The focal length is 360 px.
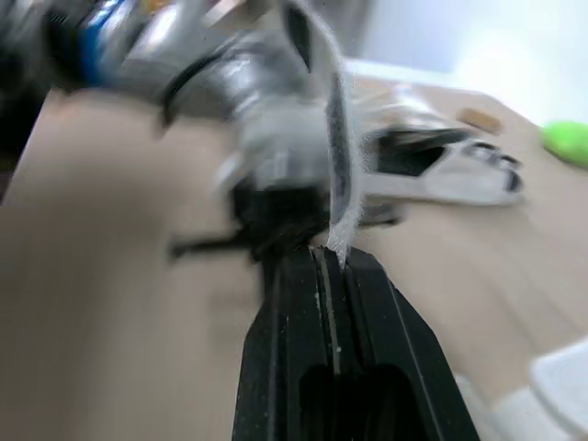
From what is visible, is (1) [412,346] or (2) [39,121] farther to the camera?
(2) [39,121]

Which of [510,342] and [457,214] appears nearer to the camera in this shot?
[510,342]

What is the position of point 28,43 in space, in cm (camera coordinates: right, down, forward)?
(-15.6, -10.4, 20.8)

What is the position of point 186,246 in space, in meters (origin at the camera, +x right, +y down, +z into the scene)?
(-0.071, 0.016, 0.233)

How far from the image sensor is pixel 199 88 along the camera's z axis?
0.661 ft

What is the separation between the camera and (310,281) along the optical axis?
2.79 inches

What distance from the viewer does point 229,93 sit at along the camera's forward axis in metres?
0.198

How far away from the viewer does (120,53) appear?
203mm

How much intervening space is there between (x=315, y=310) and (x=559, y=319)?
307mm

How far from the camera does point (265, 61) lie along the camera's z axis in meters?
0.193

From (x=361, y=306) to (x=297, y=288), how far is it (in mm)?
12

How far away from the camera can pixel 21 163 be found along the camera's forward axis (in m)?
0.290

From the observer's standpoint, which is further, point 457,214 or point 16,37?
point 457,214

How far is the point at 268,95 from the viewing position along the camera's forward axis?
0.190 meters

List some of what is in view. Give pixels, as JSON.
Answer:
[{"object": "strap", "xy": [338, 137]}]

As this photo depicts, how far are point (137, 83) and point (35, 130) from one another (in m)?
0.189

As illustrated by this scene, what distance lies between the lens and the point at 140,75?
0.207 meters

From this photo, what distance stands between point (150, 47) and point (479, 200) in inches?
13.46
